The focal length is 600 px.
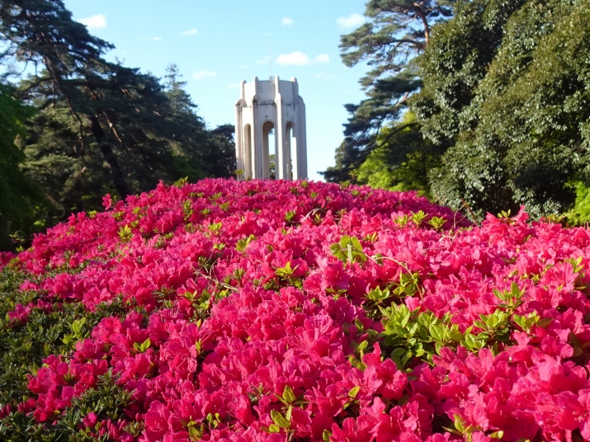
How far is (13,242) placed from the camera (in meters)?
18.7

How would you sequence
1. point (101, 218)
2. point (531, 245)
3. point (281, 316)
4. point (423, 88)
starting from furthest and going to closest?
point (423, 88) > point (101, 218) > point (531, 245) > point (281, 316)

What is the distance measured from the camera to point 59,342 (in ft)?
8.58

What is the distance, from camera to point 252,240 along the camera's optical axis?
317cm

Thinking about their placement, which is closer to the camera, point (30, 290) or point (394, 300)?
point (394, 300)

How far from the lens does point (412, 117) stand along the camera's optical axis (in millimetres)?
28081

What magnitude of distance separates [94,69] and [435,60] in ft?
38.1

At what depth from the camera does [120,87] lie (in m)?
21.2

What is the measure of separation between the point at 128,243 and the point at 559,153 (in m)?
11.0

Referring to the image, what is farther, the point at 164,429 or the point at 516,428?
the point at 164,429

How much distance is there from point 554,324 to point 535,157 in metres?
12.1

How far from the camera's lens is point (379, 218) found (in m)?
3.64

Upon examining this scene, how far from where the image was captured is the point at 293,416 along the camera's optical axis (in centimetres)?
159

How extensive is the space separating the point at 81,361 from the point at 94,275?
3.21ft

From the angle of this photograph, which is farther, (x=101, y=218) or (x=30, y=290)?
(x=101, y=218)

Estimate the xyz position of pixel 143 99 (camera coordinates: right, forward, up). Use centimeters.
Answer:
(-547, 2151, 436)

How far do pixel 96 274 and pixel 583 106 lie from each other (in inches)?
450

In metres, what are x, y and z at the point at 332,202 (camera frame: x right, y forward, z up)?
(0.28, 4.77, 0.14)

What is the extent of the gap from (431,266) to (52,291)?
6.42 feet

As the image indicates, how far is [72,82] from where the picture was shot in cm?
2025

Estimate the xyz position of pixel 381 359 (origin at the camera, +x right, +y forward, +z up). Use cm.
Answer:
(25, 178, -41)

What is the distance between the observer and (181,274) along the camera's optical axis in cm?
283

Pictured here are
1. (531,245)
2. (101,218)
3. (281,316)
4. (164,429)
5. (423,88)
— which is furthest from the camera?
(423,88)
